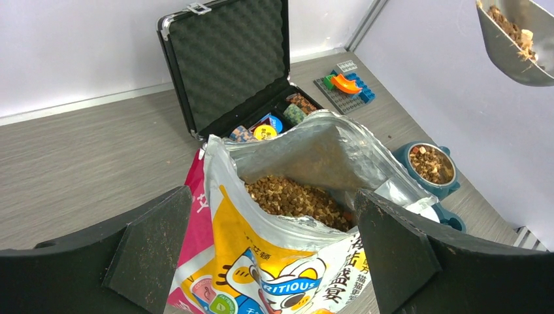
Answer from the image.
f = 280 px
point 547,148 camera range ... 0.655 m
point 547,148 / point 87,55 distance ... 0.983 m
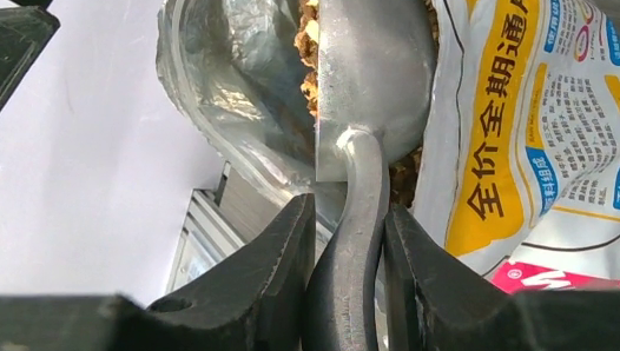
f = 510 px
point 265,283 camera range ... 0.088 m
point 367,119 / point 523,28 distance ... 0.097 m
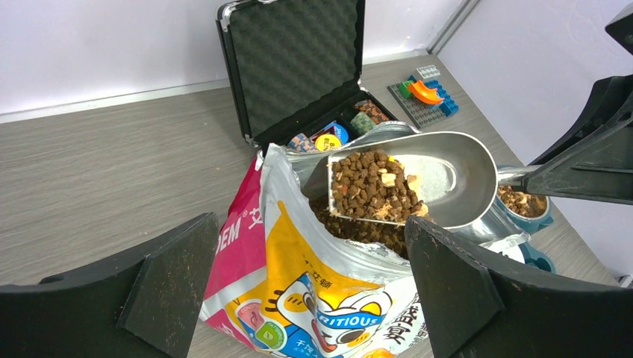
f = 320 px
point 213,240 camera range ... 0.142 m
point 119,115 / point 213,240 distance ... 0.482 m
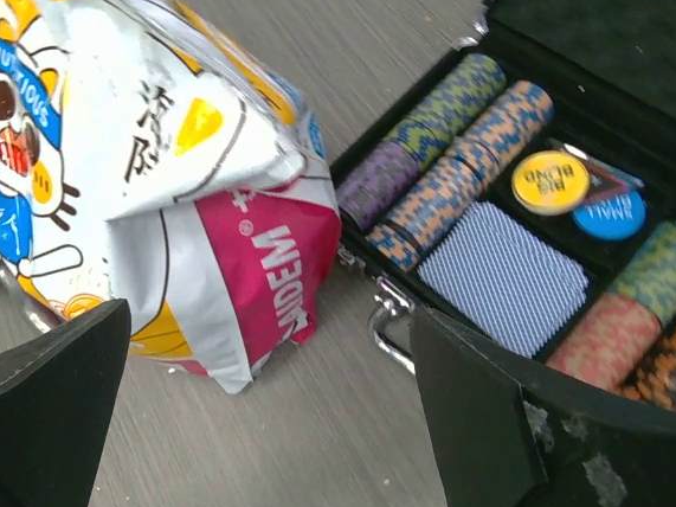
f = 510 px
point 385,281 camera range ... 0.364 m
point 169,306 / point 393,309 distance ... 0.167 m
